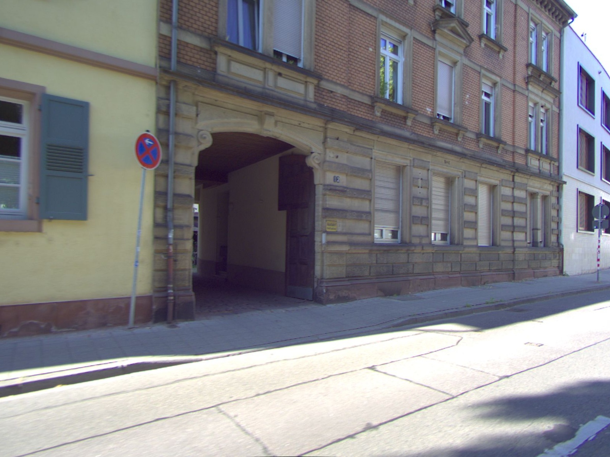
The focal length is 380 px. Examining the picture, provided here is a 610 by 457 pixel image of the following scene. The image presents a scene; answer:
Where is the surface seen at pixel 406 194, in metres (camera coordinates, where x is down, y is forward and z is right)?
(-0.94, 10.95, 2.94)

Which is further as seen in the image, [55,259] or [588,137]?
[588,137]

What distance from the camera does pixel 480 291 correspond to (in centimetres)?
1078

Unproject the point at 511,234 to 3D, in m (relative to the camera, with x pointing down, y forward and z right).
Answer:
(0.20, 14.82, 8.03)

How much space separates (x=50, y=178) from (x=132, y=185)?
1.18m

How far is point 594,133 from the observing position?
2153cm

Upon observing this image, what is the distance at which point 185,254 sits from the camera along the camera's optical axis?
6892mm

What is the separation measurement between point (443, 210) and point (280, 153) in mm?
5855

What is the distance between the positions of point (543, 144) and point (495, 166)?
4696 mm

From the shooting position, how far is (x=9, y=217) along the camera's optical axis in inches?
212

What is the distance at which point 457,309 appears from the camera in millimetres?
8627

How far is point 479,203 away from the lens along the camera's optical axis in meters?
13.9

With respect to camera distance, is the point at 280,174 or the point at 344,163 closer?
the point at 344,163

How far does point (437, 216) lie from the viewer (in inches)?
488

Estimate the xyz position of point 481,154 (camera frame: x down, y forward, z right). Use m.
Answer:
(-2.52, 13.42, 6.22)

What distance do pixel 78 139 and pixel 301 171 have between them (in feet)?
16.5

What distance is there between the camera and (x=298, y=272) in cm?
950

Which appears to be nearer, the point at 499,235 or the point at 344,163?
the point at 344,163

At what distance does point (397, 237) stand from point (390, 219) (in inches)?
22.4

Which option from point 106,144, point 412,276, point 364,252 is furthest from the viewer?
point 412,276

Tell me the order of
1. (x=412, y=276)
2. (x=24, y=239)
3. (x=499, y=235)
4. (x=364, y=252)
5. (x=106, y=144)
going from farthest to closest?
(x=499, y=235), (x=412, y=276), (x=364, y=252), (x=106, y=144), (x=24, y=239)

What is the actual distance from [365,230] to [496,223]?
276 inches

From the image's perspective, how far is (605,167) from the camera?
77.9 feet
